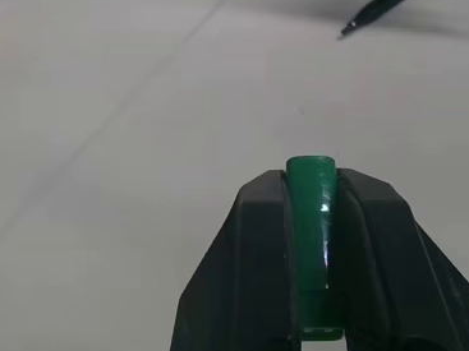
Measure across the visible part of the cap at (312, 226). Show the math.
Physical span ≈ 3.2 cm
Edges: (310, 155), (316, 339)
Span in pixels = √((316 − 310)² + (339 − 155)²) = 184 px
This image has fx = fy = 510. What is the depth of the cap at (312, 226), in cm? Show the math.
Distance from the camera = focal length × physical span ÷ span in pixels = 510 × 3.2 ÷ 184 = 8.9 cm
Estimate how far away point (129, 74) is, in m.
0.335
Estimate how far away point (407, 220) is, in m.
0.075
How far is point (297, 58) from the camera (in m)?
0.297
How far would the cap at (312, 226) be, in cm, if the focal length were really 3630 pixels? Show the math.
Distance from the camera = focal length × physical span ÷ span in pixels = 3630 × 3.2 ÷ 184 = 63.1 cm
